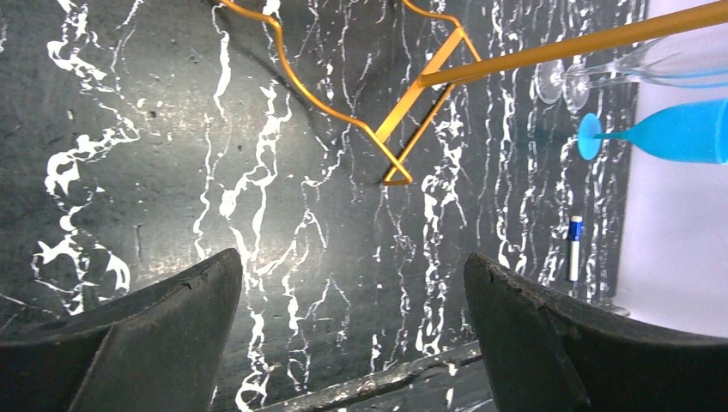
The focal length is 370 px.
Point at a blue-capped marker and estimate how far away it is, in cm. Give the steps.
Pixel: (574, 225)
Edge pixels: (575, 215), (575, 281)
Size in pixels = 281 - 215 = 66 px
Physical size ≈ 11.2 cm
Distance = focal length × physical size / size in pixels = 370 × 11.2 / 66 = 62.8 cm
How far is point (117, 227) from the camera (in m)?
0.253
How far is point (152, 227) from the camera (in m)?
0.265
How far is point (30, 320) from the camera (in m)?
0.232
